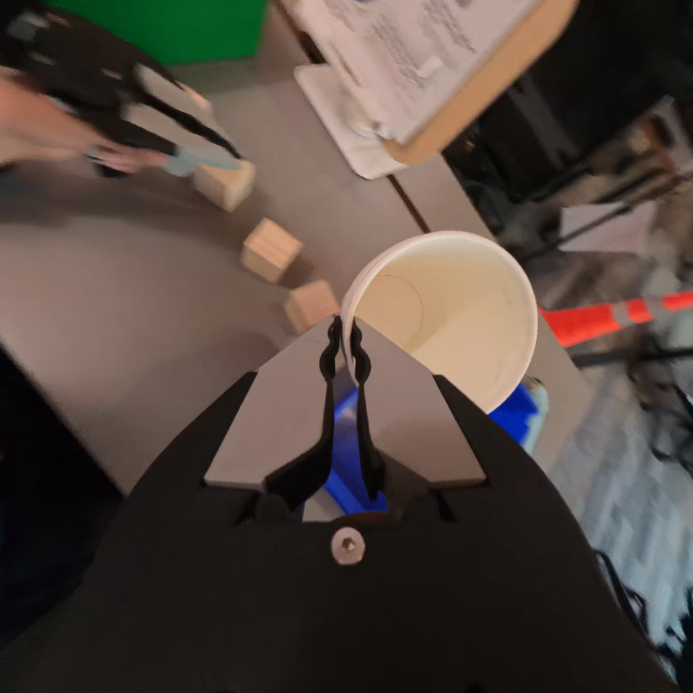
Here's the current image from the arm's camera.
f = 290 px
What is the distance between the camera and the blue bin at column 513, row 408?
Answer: Roughly 45.7 centimetres.
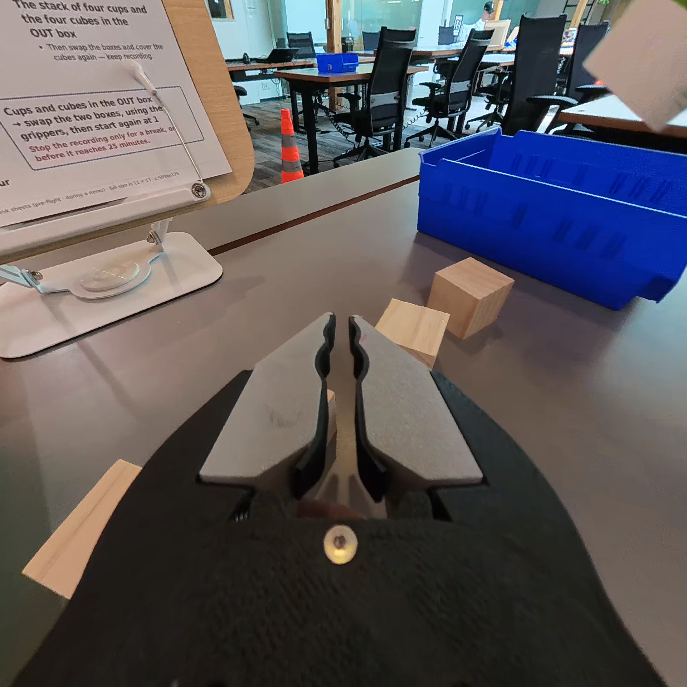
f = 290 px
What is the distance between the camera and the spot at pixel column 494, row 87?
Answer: Roughly 376.7 centimetres.
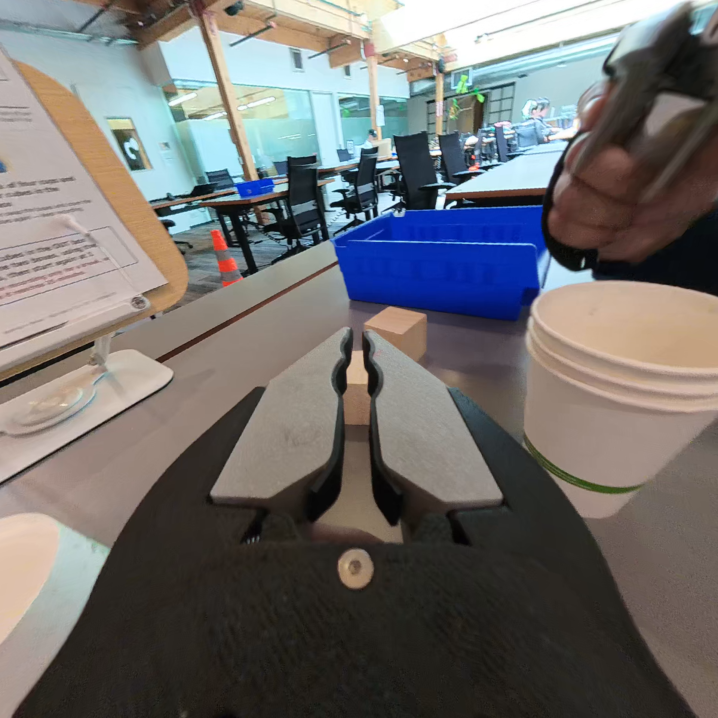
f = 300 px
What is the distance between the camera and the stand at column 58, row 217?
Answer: Roughly 27.3 centimetres.
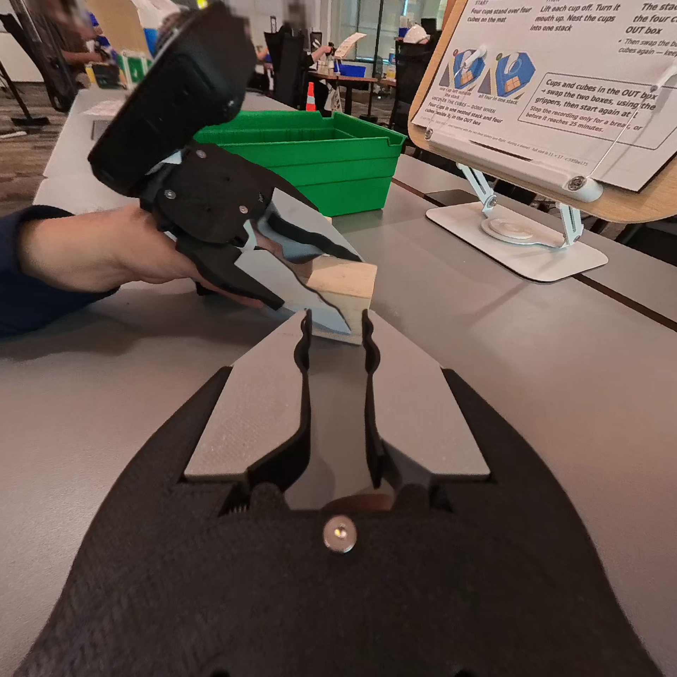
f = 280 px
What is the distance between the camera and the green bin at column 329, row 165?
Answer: Roughly 37.4 centimetres.
